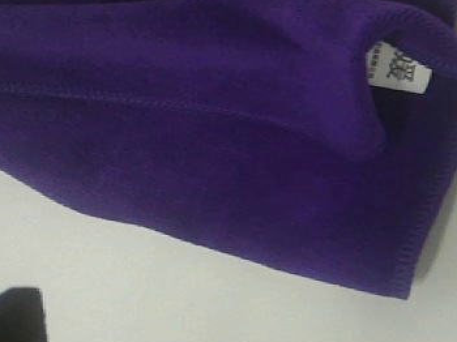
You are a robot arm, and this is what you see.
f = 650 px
how wide would u say the small white tag at 397,68 is
Just about 1.4 cm.
How far does the small white tag at 397,68 extend at its longest?
My estimate is 2.6 cm.
Say the depth of the small white tag at 397,68.
It's roughly 25.3 cm from the lens.
